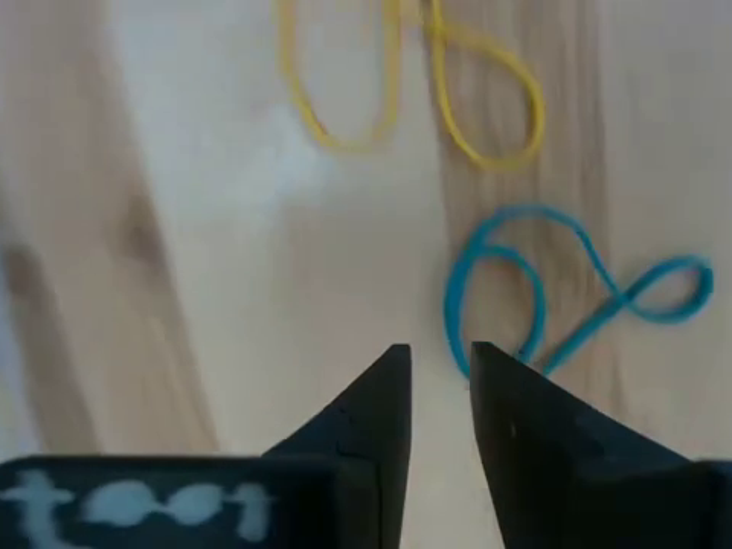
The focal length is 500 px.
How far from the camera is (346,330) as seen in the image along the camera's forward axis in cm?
15.6

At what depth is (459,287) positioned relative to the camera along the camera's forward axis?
0.15 m

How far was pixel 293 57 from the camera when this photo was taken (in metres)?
0.14

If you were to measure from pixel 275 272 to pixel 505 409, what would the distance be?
9.4cm

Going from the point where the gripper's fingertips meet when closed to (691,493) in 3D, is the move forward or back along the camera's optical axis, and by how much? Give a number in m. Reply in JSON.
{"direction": "back", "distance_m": 0.072}

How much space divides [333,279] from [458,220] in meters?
0.04

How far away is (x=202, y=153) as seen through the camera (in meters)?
0.15

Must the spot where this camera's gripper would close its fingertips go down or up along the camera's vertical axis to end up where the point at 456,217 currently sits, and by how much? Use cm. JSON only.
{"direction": "up", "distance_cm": 3.7}

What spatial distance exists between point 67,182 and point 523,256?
13.9 centimetres

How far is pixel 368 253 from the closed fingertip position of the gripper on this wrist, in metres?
0.05

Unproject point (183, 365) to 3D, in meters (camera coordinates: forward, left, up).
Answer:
(0.166, 0.060, -0.030)

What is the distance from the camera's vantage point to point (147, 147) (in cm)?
15.0

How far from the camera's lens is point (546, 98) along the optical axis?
0.13 metres

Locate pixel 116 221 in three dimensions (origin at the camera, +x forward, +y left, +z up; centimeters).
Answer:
(15.7, 7.6, 1.6)

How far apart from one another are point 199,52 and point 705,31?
0.14 m

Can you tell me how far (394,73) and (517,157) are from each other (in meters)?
0.04

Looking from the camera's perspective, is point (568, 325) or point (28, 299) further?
point (28, 299)

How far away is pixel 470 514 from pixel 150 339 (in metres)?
0.12

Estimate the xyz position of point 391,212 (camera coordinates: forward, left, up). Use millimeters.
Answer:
(145, -8, 18)

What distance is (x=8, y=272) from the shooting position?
166 millimetres

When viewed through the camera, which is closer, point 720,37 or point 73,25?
point 720,37

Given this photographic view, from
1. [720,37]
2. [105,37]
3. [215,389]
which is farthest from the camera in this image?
[215,389]

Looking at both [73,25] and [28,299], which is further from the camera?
[28,299]

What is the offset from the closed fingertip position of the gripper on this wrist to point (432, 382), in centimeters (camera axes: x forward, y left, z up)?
(4.8, -0.4, -1.4)

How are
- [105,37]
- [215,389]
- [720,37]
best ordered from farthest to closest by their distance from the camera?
[215,389], [105,37], [720,37]

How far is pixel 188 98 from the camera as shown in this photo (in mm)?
145

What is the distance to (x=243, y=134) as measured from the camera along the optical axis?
145 mm
